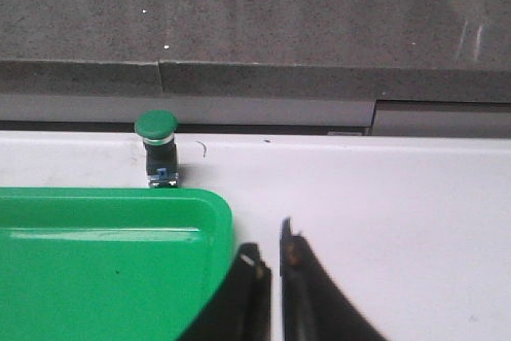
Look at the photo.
If the end effector should aim straight at the green tray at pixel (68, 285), what in-plane move is needed?

Left by 6.4 inches and down by 7.2 inches

Tell me how far the end effector's fingertips are from the green button.

~14.1 inches

Please estimate how far the green tray lies ahead of the gripper tips along its pointing axis.

~9.6 inches

